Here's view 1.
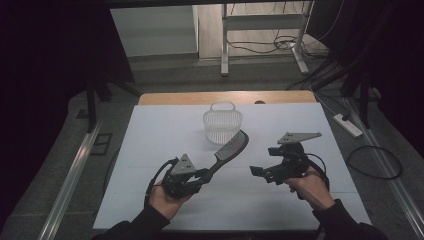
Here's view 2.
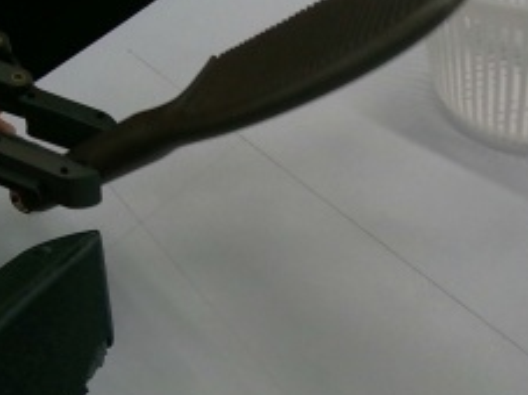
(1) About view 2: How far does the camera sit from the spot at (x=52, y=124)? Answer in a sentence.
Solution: Judging by eye, the spot at (x=52, y=124) is 21.0 centimetres from the camera.
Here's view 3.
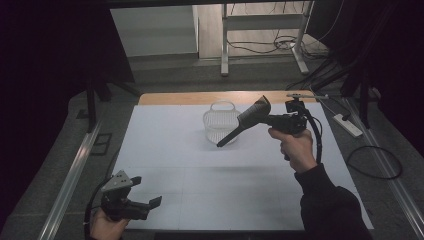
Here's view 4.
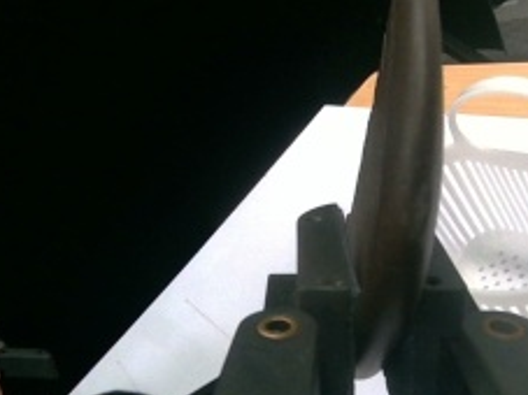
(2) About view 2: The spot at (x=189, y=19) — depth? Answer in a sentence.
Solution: Relative to the camera, the spot at (x=189, y=19) sits at a depth of 49.4 centimetres.
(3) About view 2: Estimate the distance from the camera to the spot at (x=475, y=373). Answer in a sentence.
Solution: The camera's distance to the spot at (x=475, y=373) comes out to 21.7 centimetres.
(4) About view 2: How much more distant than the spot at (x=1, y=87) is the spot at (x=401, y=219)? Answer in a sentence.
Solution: The distance from the camera to the spot at (x=401, y=219) exceeds that to the spot at (x=1, y=87) by 6.9 centimetres.
